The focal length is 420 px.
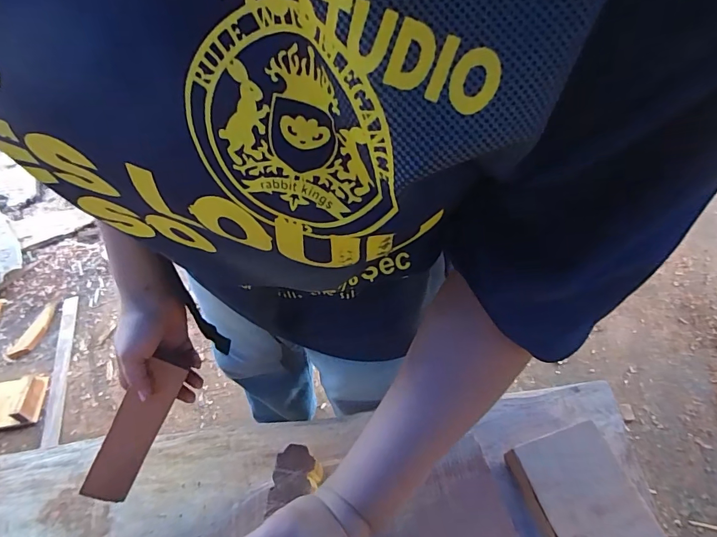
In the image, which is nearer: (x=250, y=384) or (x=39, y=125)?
(x=39, y=125)

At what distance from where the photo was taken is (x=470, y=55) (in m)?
0.110

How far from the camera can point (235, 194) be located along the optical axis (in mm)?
166

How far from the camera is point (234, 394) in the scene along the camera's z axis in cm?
122.6

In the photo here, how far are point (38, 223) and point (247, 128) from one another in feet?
6.703

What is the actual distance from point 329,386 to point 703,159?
1.694 ft

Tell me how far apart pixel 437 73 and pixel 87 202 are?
0.207 meters

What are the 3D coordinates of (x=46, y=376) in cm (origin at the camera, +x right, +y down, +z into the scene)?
(-99.3, 34.5, 129.7)

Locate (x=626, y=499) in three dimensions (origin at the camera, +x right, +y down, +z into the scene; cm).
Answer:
(29.5, 25.6, 46.4)

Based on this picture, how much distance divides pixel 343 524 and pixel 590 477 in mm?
355

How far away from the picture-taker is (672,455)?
1.164 meters

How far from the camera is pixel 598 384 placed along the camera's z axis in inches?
23.08

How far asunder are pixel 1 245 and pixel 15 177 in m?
0.402

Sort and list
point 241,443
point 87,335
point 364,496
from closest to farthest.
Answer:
point 364,496
point 241,443
point 87,335

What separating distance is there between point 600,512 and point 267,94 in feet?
1.781

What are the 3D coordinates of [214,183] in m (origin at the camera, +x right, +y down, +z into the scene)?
(-0.057, -0.034, 0.166)

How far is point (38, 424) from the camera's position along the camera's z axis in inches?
47.60

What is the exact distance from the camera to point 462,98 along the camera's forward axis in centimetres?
11.4

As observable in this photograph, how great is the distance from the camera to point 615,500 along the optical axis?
18.28 inches

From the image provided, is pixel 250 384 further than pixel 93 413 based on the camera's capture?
No

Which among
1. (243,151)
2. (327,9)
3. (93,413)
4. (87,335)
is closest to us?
(327,9)

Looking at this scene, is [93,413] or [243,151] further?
[93,413]

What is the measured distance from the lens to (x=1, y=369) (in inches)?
51.90
